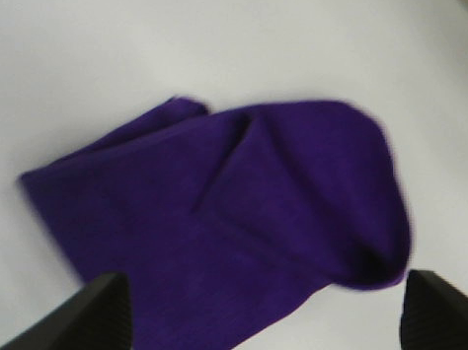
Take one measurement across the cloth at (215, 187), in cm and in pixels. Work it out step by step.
Real size ≈ 14.1 cm
Edge pixels: (174, 98), (277, 320)
Apparent size = √((277 − 174)² + (320 − 98)²) = 245 px
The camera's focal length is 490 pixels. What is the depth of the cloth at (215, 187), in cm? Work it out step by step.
Depth = focal length × real size ÷ apparent size = 490 × 14.1 ÷ 245 = 28.2 cm
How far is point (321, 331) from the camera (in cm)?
28.6
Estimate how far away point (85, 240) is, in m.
0.247
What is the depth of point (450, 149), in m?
0.375
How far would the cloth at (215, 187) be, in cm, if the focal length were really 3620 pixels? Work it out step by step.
Depth = focal length × real size ÷ apparent size = 3620 × 14.1 ÷ 245 = 208.3 cm
